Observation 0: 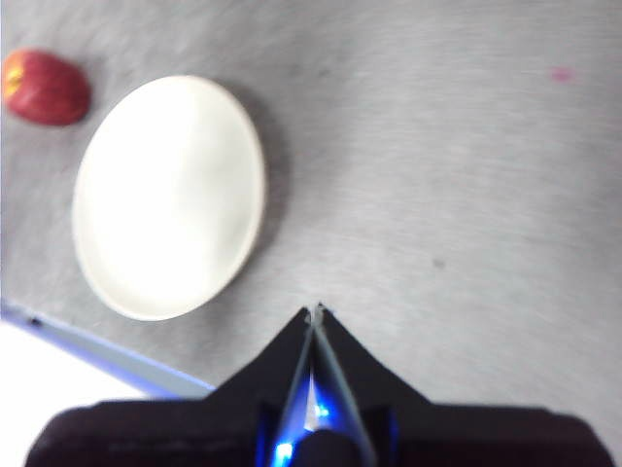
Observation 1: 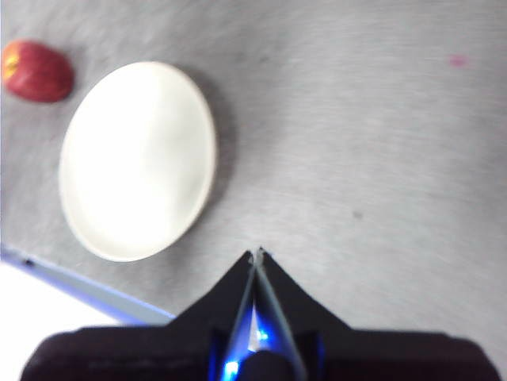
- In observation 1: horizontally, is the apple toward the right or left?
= left
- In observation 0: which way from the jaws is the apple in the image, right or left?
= left
